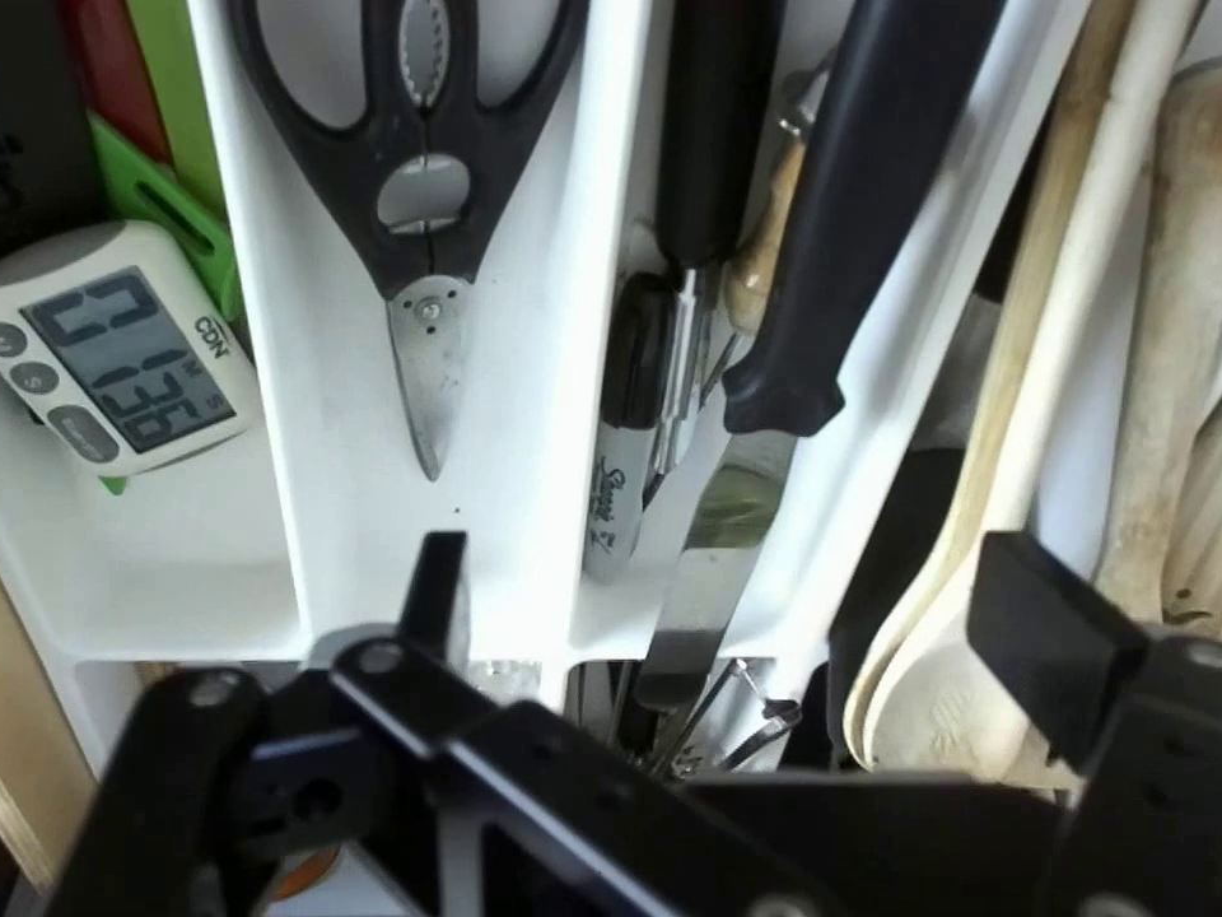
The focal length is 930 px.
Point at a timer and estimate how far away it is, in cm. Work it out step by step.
Position in the image: (106, 345)
Edges: (26, 406), (205, 293)
Span in pixels = √((205 − 26)² + (406 − 293)²) = 212 px
Actual span ≈ 6.2 cm
Depth = focal length × actual span ÷ span in pixels = 930 × 6.2 ÷ 212 = 27.2 cm
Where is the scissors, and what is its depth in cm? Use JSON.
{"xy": [353, 180], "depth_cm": 23.3}
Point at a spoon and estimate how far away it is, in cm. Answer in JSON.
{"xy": [1046, 382], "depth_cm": 25.6}
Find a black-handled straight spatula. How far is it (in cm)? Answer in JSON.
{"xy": [800, 358], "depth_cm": 24.2}
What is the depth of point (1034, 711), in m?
0.140
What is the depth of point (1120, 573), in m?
0.313
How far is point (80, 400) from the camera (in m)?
0.275
